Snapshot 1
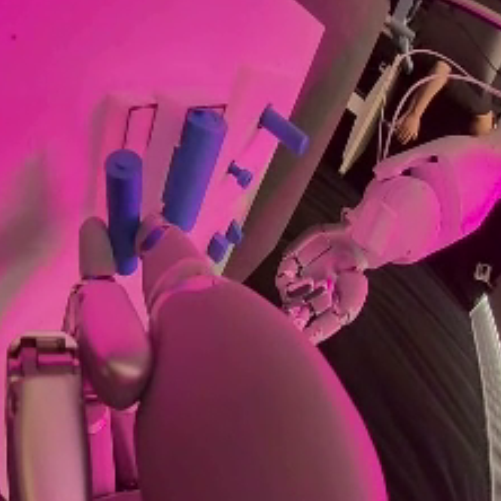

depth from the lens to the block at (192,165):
16 cm.
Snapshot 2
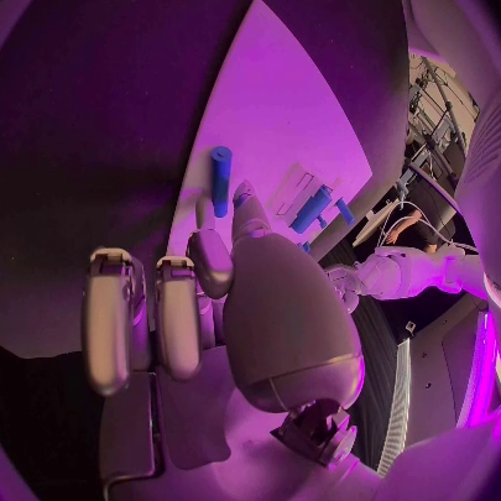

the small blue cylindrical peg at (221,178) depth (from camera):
11 cm.
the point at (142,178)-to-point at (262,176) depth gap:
6 cm.
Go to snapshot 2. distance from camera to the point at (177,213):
13 cm.
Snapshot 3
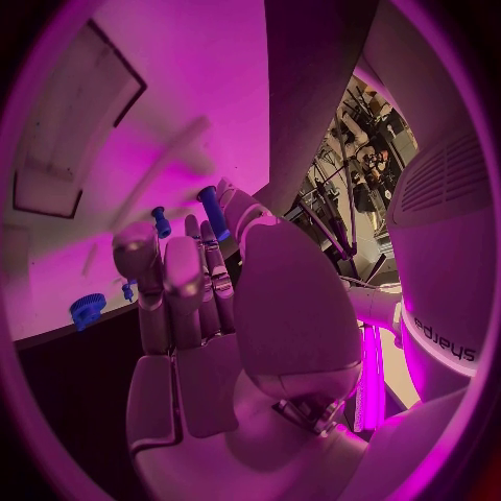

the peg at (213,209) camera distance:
12 cm.
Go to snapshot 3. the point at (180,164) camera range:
9 cm.
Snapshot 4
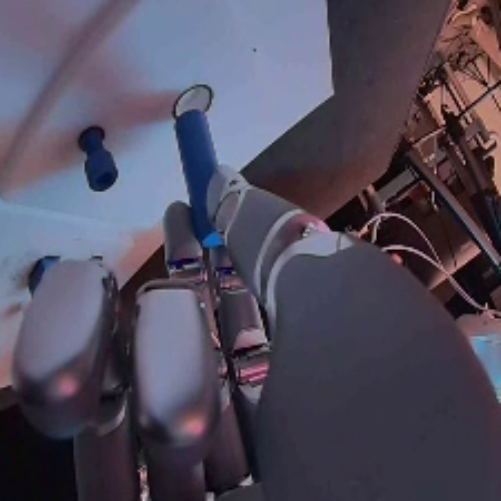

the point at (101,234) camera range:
19 cm.
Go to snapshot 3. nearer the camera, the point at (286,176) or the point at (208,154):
The point at (208,154).
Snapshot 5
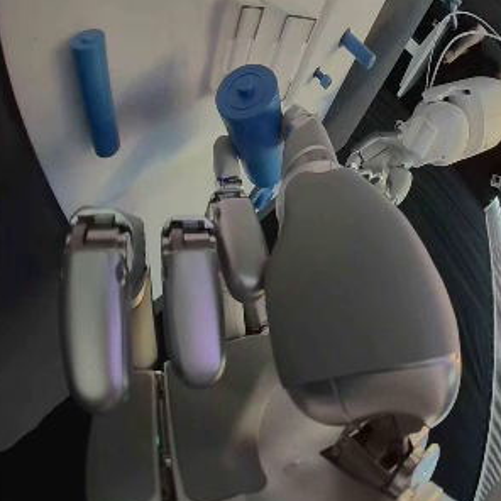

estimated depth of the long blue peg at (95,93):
8 cm.
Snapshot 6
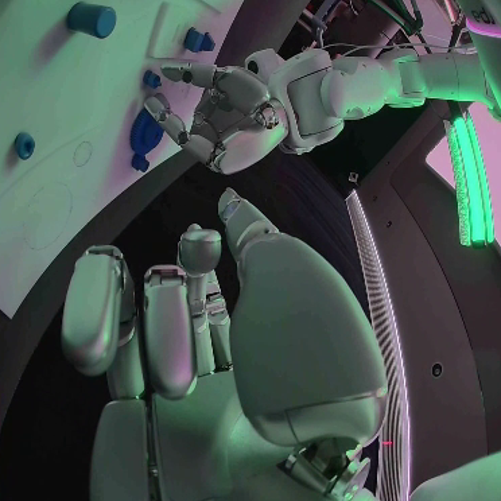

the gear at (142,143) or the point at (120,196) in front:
The gear at (142,143).
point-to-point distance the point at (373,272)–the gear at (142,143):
250 cm.
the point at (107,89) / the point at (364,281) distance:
248 cm.
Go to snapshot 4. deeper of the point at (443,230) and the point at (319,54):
The point at (443,230).
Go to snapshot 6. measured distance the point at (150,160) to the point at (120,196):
7 cm.
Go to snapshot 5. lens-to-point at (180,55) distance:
11 cm.
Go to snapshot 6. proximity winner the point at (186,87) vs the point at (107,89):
The point at (107,89).
